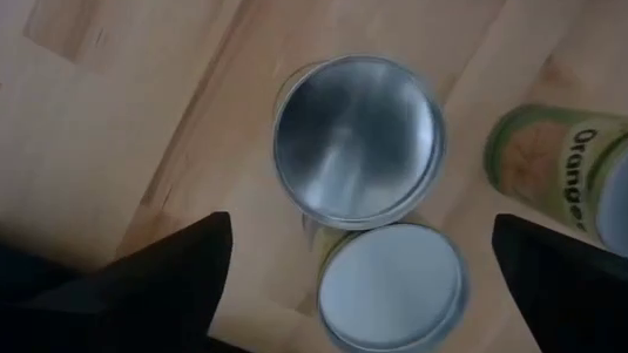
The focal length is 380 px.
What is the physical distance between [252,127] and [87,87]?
94mm

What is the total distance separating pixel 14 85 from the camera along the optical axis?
0.215 meters

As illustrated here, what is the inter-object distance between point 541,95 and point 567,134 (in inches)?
2.63

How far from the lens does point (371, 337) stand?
0.166 m

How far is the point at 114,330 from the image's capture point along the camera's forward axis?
2.32 inches

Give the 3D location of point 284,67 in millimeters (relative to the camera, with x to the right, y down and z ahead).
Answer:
(-17, -65, 225)

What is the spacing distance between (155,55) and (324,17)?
99 mm

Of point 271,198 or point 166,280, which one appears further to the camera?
point 271,198

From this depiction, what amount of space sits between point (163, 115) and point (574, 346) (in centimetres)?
21.8

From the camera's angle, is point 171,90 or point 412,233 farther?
point 171,90

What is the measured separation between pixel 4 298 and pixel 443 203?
26.9cm

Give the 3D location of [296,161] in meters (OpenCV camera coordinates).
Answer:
(-0.006, -0.006, 0.142)

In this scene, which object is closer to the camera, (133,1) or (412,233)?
(412,233)

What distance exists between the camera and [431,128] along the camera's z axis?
0.144 metres

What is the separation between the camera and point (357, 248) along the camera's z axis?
0.153 m

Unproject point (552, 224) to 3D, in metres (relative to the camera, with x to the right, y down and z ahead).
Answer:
(0.177, 0.036, 0.272)

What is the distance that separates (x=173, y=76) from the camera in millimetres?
221

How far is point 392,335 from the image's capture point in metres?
0.166

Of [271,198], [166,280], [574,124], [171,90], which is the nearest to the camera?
[166,280]

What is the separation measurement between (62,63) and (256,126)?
11.0cm

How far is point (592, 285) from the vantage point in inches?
2.76

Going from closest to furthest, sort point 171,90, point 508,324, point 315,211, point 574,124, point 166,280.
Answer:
point 166,280 < point 315,211 < point 574,124 < point 171,90 < point 508,324

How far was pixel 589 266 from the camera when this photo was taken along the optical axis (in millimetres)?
71
